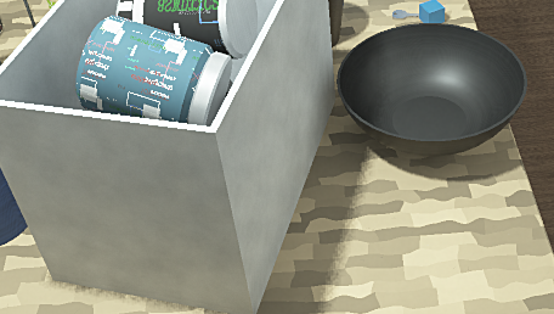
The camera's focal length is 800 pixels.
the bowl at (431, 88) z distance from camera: 898 millimeters
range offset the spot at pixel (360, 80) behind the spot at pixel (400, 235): 118 millimeters
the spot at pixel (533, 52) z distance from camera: 2357 millimeters
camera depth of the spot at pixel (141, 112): 620 millimeters
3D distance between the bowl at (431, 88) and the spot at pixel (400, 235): 214 millimeters
